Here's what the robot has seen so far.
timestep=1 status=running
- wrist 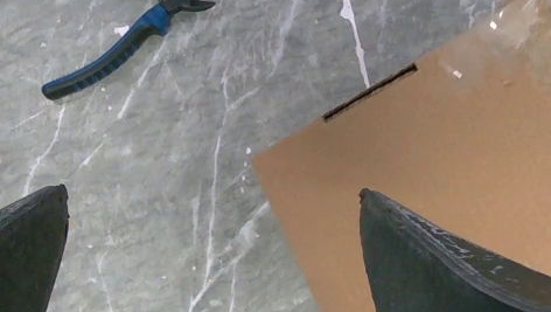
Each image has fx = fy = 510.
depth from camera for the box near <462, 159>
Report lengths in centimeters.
The box near <462, 159> has a depth from the camera of 25.5 centimeters.
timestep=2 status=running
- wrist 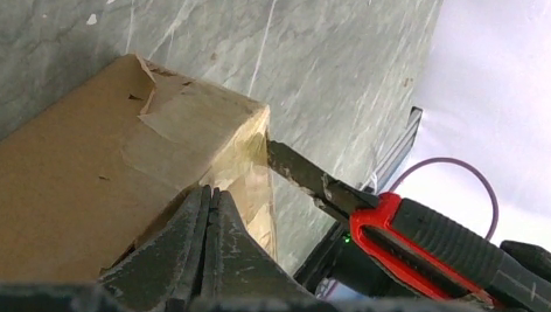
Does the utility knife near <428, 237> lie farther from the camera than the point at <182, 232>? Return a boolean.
true
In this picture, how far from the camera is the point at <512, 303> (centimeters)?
Looking through the camera, the point at <512, 303> is about 16.2 centimeters away.
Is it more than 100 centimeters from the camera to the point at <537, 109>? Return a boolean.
false
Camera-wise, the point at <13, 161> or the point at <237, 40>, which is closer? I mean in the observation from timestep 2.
Looking at the point at <13, 161> and the point at <237, 40>, the camera sits closer to the point at <13, 161>.
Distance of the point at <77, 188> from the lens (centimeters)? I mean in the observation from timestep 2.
The point at <77, 188> lies at roughly 13.9 centimeters from the camera.
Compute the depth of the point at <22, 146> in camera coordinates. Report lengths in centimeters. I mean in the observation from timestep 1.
The point at <22, 146> has a depth from the camera of 36.9 centimeters.
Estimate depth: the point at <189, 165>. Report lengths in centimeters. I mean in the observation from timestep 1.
The depth at the point at <189, 165> is 37.7 centimeters.
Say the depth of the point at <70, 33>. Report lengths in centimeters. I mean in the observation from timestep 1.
The camera is separated from the point at <70, 33> by 38.1 centimeters.
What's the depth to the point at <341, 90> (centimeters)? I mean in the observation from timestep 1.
The distance from the camera to the point at <341, 90> comes out to 39.4 centimeters.
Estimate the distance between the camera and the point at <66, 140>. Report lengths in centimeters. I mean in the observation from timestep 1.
In camera coordinates, the point at <66, 140> has a depth of 37.2 centimeters.
